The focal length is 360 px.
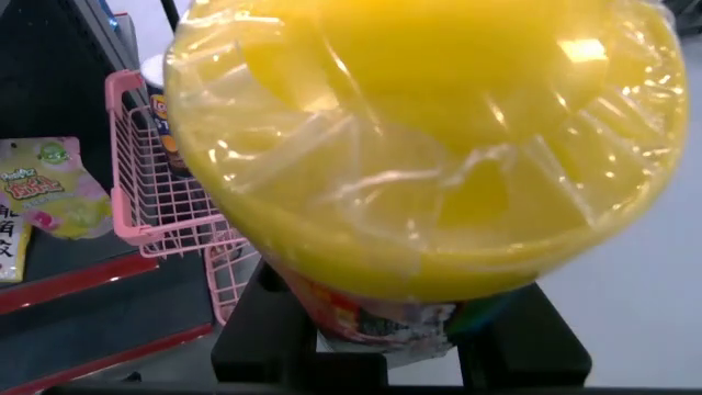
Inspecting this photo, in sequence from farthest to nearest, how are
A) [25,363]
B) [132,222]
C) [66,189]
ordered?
[25,363] > [66,189] > [132,222]

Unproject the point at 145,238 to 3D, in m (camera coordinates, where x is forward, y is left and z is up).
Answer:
(0.449, 0.254, -0.048)

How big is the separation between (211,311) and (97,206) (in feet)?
1.61

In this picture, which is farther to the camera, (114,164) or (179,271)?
(179,271)

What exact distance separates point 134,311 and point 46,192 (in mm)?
534

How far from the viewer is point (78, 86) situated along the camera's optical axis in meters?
0.65

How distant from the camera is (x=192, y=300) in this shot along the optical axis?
1002 millimetres

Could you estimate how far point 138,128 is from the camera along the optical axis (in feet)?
2.04

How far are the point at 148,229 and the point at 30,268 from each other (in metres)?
0.36

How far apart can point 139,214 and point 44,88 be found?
35.6cm

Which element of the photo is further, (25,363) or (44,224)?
(25,363)

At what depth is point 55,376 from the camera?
90.0cm

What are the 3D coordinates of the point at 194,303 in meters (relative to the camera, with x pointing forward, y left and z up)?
(1.000, 0.427, -0.288)

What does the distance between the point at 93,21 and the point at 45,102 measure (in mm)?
185

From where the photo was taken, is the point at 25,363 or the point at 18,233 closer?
the point at 18,233

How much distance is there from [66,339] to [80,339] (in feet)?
0.11

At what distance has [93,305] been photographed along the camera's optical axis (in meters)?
0.97

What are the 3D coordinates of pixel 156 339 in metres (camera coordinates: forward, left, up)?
(0.955, 0.510, -0.371)

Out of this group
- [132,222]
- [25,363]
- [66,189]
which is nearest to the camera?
[132,222]

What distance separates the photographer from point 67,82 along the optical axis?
64.1 cm

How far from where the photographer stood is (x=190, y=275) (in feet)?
3.38

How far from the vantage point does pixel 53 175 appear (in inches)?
21.22

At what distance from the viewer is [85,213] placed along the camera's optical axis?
60.6 centimetres
